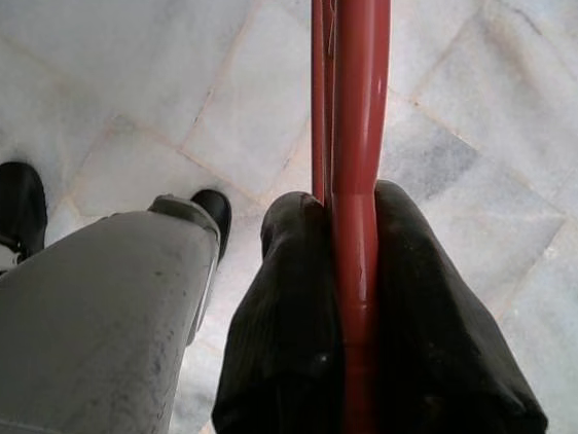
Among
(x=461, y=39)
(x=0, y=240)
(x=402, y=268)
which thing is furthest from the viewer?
(x=461, y=39)

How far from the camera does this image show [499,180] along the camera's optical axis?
65.6cm

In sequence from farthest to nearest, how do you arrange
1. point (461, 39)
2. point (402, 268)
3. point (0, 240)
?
point (461, 39)
point (0, 240)
point (402, 268)

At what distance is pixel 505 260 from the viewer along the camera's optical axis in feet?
2.220

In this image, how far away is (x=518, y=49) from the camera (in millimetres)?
631

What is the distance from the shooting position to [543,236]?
0.679m

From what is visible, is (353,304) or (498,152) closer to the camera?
(353,304)

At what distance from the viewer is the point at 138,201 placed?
601 millimetres

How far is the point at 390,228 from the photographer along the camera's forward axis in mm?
72

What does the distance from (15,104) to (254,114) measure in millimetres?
337

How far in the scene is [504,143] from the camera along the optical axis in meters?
0.648

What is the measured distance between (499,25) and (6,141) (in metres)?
0.745

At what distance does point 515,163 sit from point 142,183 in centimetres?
57.8

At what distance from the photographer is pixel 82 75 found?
571 mm

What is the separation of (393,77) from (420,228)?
59.5cm

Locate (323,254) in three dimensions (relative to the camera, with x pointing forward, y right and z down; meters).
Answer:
(0.069, 0.006, 0.006)

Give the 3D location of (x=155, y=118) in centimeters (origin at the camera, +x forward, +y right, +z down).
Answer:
(58.7, -19.3, -14.2)

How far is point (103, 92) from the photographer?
0.576m

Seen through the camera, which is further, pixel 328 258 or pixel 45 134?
pixel 45 134

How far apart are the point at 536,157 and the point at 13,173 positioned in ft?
2.573

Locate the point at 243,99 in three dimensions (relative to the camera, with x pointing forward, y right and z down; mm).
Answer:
(594, -67, -171)

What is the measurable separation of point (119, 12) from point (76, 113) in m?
0.154
